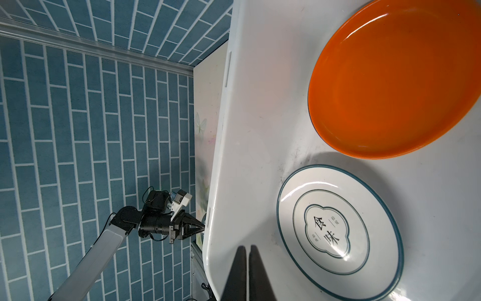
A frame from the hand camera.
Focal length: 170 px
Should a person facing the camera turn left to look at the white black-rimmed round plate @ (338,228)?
yes
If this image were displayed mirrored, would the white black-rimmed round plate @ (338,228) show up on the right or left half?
left
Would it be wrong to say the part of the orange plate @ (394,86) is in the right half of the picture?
no
